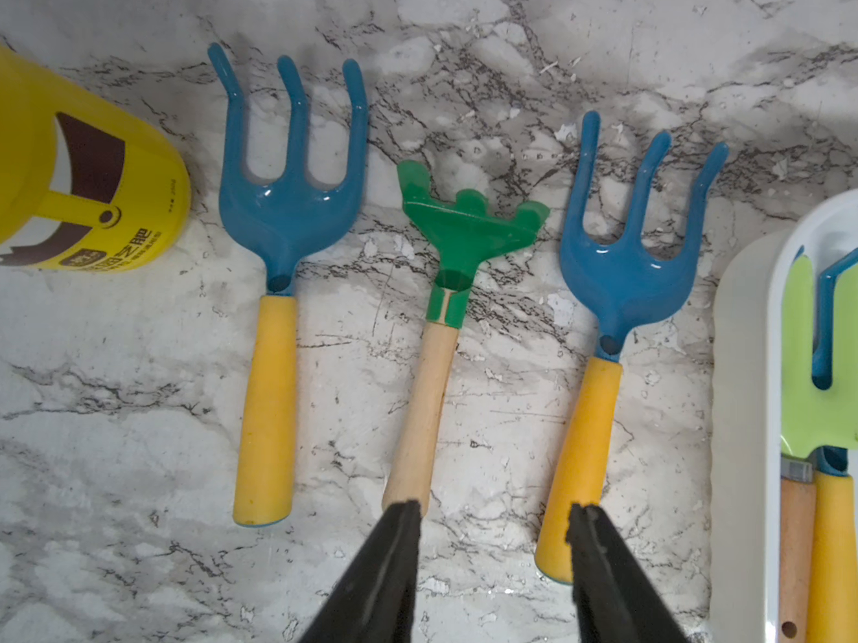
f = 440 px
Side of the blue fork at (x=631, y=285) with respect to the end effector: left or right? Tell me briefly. Easy: right.
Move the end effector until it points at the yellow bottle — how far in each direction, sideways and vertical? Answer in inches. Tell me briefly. Shift 6 inches left and 2 inches up.
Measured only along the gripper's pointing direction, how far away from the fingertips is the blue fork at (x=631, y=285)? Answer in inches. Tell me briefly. Approximately 5 inches.
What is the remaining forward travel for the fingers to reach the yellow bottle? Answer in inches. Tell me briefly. 3 inches along the approach axis.
